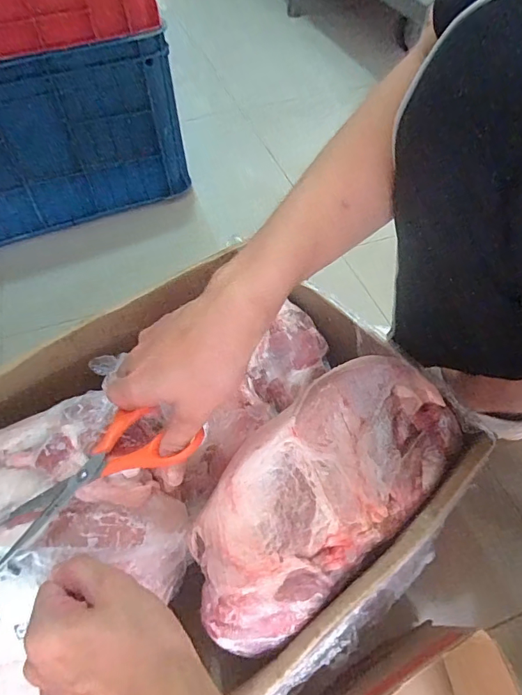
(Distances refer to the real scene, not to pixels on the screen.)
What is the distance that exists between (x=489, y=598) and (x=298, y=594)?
0.289 m

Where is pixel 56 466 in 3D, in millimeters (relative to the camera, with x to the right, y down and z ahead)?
(-168, 98, 371)

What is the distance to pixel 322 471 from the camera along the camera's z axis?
37.5 centimetres

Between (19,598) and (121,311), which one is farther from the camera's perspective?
(121,311)

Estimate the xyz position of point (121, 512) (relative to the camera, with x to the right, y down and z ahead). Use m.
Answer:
(-0.114, 0.135, 0.370)

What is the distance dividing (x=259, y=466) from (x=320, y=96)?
124.8 cm

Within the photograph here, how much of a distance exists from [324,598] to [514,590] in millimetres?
291

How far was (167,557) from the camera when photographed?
0.376 meters

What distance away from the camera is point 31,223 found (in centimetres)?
85.9

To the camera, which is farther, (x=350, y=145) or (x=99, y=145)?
(x=99, y=145)

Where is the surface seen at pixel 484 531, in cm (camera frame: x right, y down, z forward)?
(27.4, 22.6, 54.9)

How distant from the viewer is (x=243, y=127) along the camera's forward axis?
3.928 feet

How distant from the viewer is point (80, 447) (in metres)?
0.379

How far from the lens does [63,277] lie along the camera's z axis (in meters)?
0.817

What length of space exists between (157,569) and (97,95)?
0.743 m

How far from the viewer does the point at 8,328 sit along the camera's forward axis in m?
0.757

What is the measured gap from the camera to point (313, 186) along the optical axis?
1.112 feet

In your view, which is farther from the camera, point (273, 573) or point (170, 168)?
point (170, 168)

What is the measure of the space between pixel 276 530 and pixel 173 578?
10.6 centimetres

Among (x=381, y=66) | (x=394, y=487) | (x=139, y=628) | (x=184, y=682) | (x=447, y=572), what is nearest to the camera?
(x=184, y=682)

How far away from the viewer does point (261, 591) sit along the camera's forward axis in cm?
33.8

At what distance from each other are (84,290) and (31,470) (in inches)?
20.07

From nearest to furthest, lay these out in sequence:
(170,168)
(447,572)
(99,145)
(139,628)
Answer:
(139,628)
(447,572)
(99,145)
(170,168)
